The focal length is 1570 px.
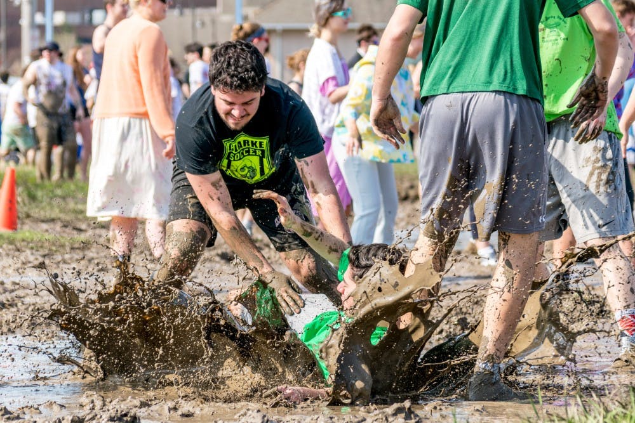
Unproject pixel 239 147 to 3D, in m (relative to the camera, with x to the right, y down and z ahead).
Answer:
(-0.39, -0.32, 7.84)

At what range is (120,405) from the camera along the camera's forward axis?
20.5ft

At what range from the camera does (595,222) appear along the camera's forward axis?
7.77 meters

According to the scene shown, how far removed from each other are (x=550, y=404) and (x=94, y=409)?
1.89 m

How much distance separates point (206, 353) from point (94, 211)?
3.02 meters

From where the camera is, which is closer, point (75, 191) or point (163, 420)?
point (163, 420)

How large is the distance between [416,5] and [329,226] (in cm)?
165

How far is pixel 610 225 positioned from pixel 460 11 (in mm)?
1778

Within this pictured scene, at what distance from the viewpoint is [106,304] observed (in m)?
7.71

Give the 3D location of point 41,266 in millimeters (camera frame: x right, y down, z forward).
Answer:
(-1378, 276, 7824)

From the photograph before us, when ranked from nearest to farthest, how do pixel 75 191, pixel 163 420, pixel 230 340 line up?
1. pixel 163 420
2. pixel 230 340
3. pixel 75 191

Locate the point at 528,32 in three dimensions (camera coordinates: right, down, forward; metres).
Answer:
(0.87, -0.74, 6.43)

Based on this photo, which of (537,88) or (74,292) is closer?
(537,88)

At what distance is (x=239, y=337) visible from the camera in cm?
744

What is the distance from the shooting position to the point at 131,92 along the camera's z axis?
10439 millimetres

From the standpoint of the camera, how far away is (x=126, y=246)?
1037cm

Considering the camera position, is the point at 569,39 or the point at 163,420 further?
the point at 569,39

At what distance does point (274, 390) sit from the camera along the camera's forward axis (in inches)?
270

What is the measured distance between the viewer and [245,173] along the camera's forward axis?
8.07 metres

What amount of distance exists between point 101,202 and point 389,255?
393 cm

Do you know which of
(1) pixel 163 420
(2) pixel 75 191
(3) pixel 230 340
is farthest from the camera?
(2) pixel 75 191

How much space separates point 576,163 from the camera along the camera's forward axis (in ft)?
25.8

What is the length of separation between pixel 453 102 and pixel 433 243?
2.14 feet
